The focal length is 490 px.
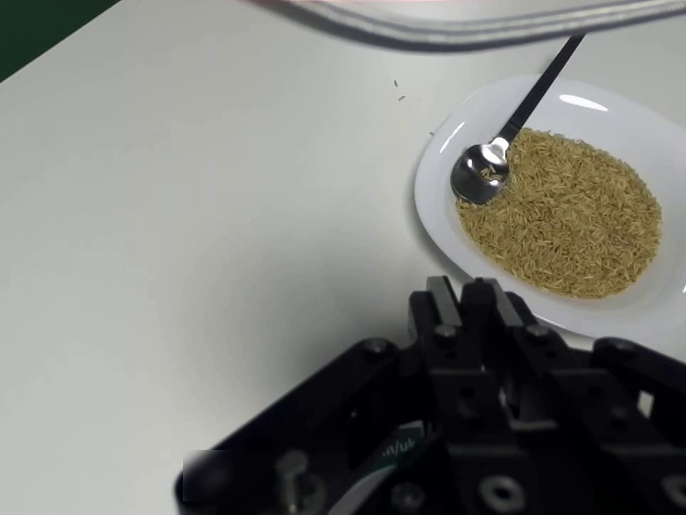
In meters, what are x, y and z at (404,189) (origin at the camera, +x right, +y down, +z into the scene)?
(0.049, -0.054, 0.383)

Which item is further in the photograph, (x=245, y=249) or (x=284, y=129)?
(x=284, y=129)

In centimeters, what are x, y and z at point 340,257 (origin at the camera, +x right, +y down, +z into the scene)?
(-0.1, 0.0, 35.5)

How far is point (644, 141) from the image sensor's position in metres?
0.374

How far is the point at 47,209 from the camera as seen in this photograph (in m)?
0.377

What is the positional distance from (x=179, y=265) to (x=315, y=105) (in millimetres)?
182

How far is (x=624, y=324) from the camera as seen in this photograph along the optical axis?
0.296 metres

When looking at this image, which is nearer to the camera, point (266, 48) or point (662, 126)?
point (662, 126)

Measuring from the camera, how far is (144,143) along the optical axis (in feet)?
1.337

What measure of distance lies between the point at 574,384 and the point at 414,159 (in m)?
0.318

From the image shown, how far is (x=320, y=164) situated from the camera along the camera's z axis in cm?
39.6

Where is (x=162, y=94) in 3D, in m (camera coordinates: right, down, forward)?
(-0.156, -0.142, 0.435)

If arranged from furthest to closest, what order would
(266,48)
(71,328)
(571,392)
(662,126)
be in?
1. (266,48)
2. (662,126)
3. (71,328)
4. (571,392)

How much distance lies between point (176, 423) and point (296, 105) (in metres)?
0.271

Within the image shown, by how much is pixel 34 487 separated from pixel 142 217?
7.23 inches

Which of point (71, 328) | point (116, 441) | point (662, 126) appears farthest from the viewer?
point (662, 126)

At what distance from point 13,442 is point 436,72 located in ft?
1.384

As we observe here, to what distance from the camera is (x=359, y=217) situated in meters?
0.371

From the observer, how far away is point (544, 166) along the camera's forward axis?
1.252 ft

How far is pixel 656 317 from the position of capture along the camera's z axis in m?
0.297

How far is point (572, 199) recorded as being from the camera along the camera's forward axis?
0.361 m

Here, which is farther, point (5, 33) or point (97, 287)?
point (5, 33)

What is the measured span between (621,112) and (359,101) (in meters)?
0.216
